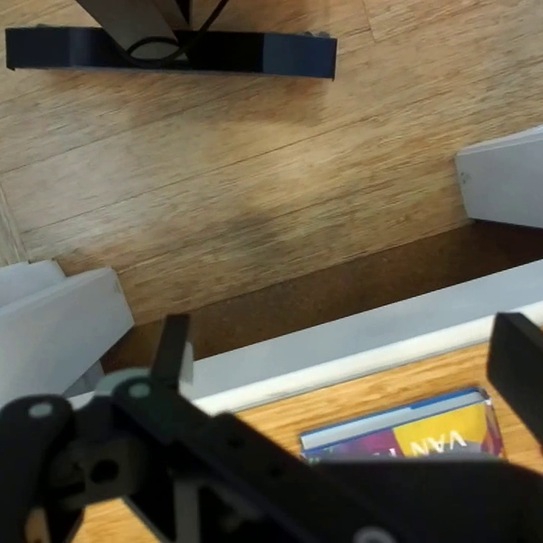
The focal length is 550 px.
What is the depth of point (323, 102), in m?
1.14
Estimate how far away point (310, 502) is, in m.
0.08
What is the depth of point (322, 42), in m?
1.02
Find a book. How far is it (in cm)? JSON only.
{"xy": [446, 424], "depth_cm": 43.2}
